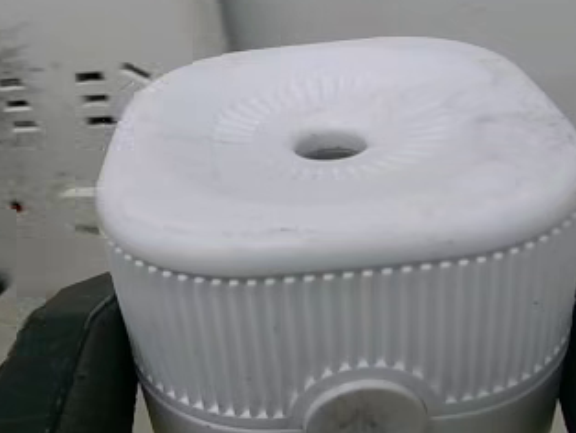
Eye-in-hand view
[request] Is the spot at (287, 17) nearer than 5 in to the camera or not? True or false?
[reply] false
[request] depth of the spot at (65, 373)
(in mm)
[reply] I'd estimate 70 mm.
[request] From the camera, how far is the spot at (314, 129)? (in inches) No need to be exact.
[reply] Looks like 4 in.
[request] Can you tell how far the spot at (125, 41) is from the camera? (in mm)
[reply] Looks like 184 mm.
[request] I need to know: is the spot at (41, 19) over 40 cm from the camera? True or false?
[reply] false
